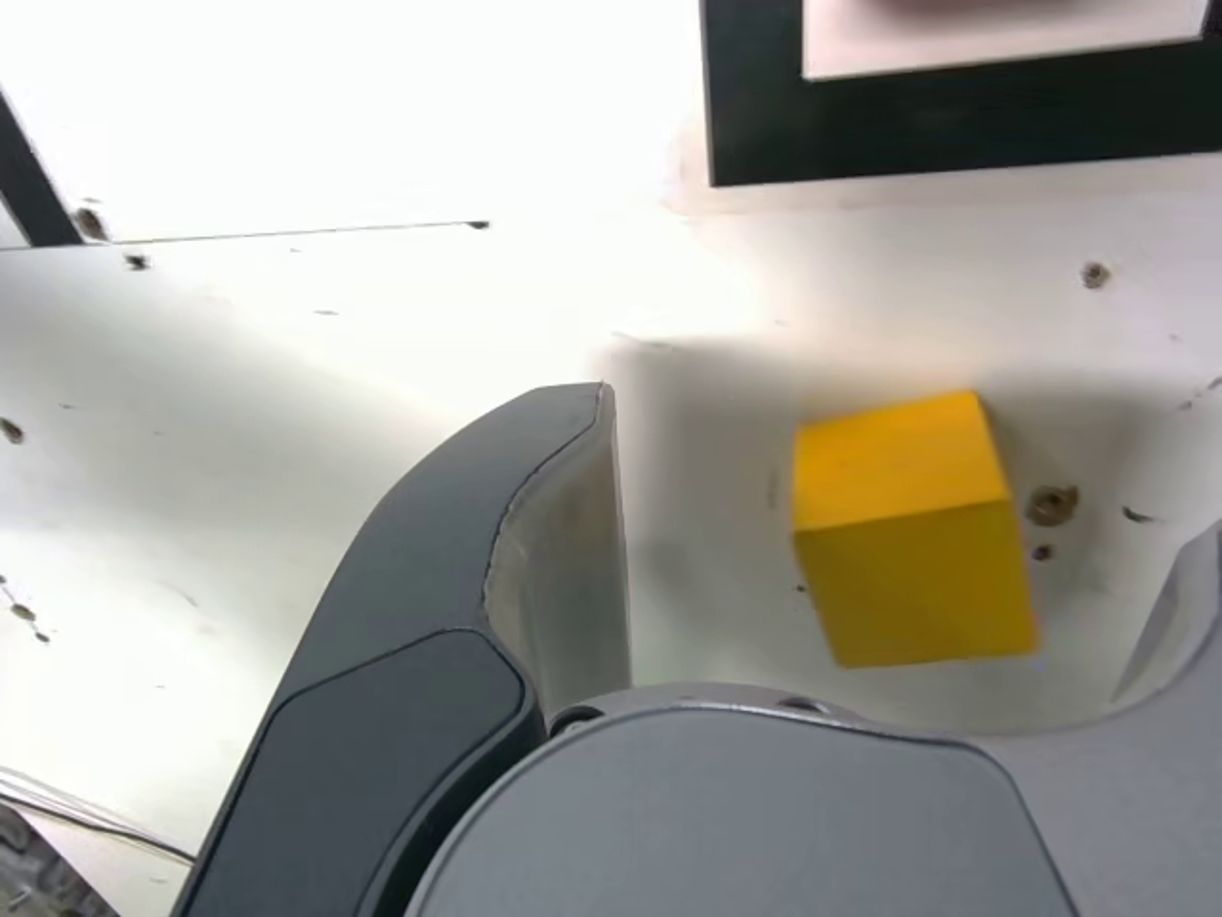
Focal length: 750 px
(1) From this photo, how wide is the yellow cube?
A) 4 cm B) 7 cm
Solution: A)
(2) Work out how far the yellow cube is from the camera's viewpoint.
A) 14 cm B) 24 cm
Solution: A)
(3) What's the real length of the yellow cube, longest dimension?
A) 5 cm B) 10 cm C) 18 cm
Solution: A)
